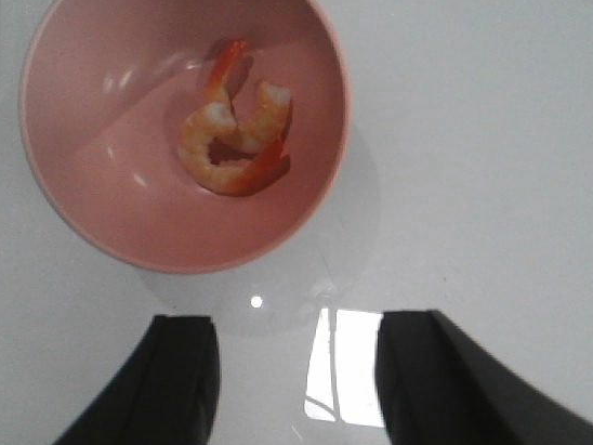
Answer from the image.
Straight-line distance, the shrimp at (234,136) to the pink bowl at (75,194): 7.7 cm.
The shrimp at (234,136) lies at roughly 25.7 cm from the camera.
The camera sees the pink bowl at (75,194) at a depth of 22.7 cm.
